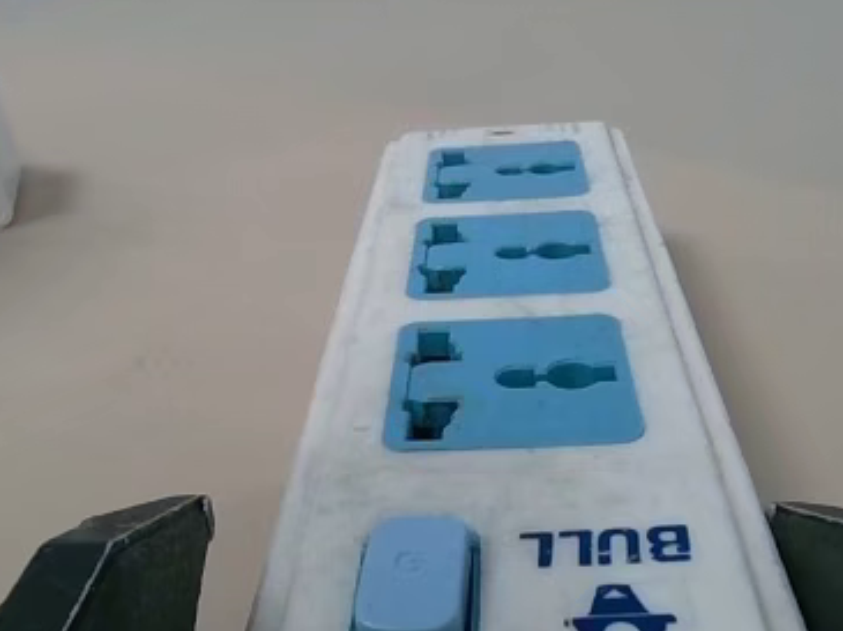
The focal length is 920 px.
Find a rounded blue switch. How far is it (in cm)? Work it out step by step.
Position in the image: (414, 592)
Endpoints: (357, 587), (472, 592)
Apparent size = √((472 - 357)² + (592 - 587)²) = 115 px
Real size ≈ 1.1 cm
Distance from the camera = focal length × real size / apparent size = 920 × 1.1 / 115 = 8.8 cm
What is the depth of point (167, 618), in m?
0.09
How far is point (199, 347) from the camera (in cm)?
20.8
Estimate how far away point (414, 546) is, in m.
0.09
